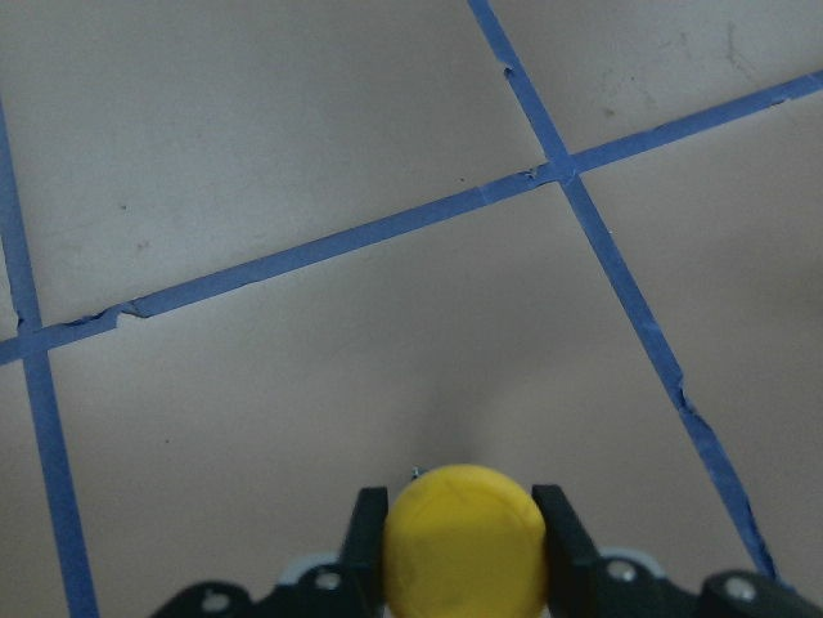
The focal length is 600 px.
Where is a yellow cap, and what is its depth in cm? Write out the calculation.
Position in the image: (464, 533)
Endpoints: (383, 541), (543, 541)
Apparent span = 543 - 383 = 160 px
True span ≈ 3.7 cm
Depth = focal length * true span / apparent span = 600 * 3.7 / 160 = 13.9 cm
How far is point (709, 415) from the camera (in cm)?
23.8
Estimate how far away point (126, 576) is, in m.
0.220
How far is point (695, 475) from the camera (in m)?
0.231
